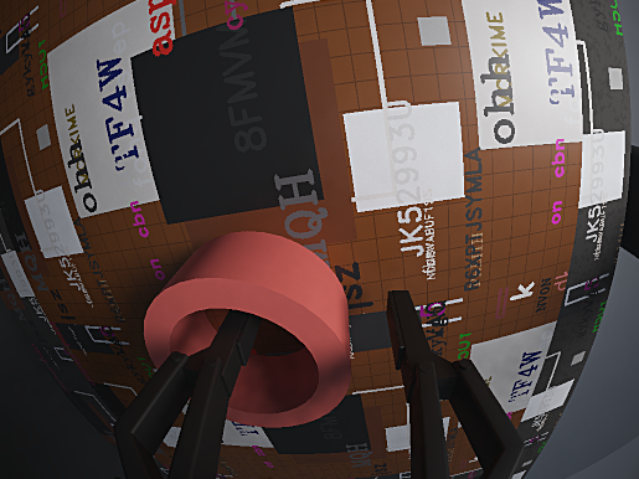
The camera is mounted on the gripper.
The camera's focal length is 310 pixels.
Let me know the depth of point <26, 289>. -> 205 mm.
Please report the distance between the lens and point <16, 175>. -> 159 mm.
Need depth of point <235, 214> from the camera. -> 160 mm.
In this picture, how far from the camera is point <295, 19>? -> 119 mm.
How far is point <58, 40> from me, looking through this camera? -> 120 mm.
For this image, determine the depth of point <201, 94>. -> 136 mm.
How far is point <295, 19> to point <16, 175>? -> 234 mm.
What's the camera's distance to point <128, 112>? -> 140 mm.
